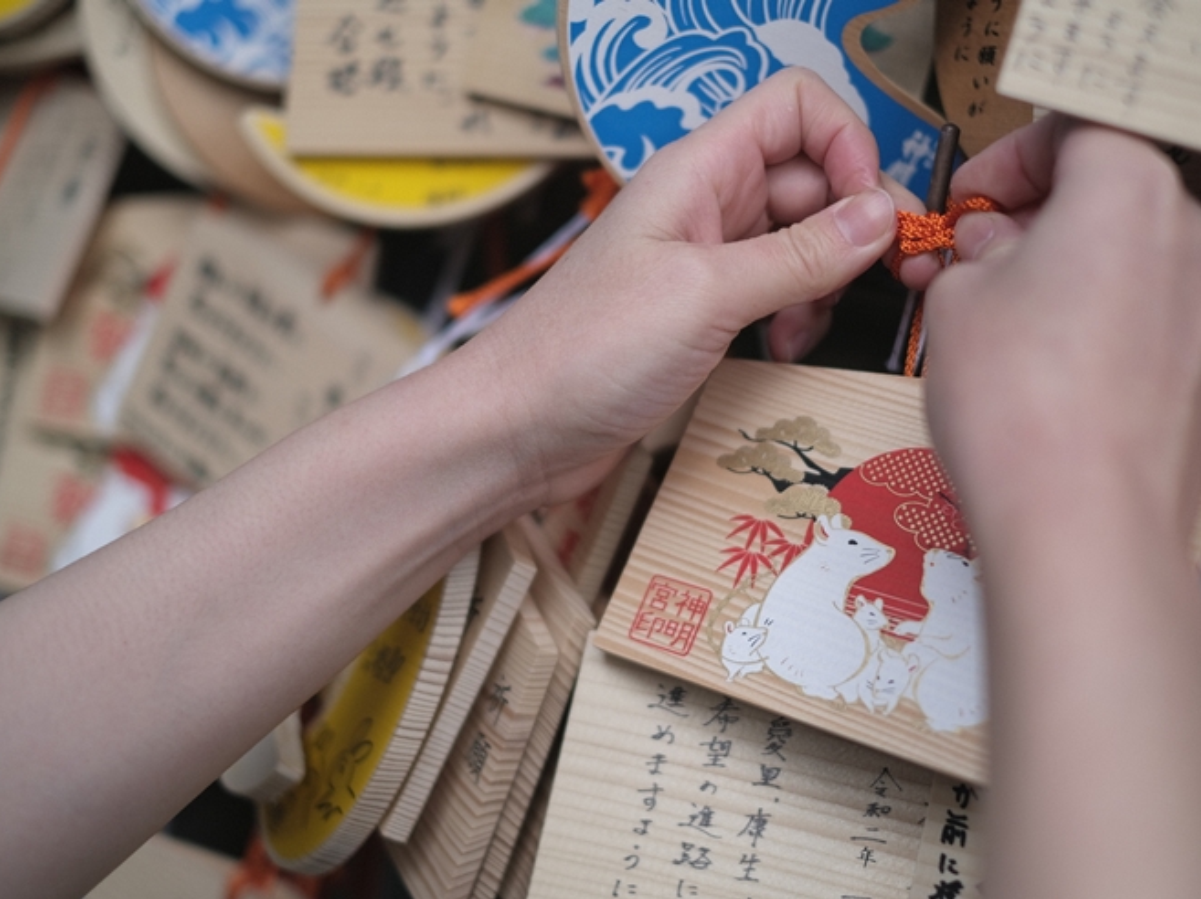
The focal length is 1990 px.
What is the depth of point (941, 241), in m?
0.499
